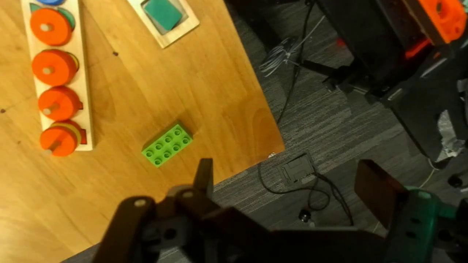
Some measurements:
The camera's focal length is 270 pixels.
**Question:** What is the maximum extent of the green toy brick? Answer in millimetres. Use a full sentence.
**Answer:** The estimated length of the green toy brick is 65 mm.

**Question:** How far is the wooden block from where the picture was taken? Answer in millimetres. Use a full sentence.
**Answer:** The distance from the camera to the wooden block comes out to 316 mm.

**Question:** How long would a straight line from the green toy brick seen at (167, 145) to the worktop seen at (226, 91) be? Answer in millimetres. Use a full sentence.
**Answer:** Going straight from the green toy brick to the worktop covers 107 mm.

**Question:** the green toy brick, width
Answer in millimetres. Tell me briefly.
**Answer:** The green toy brick is approximately 33 mm in width.

**Question:** What's the range from the camera to the worktop? Answer in millimetres. Tell me briefly.
**Answer:** The worktop appears at a camera distance of 362 mm.

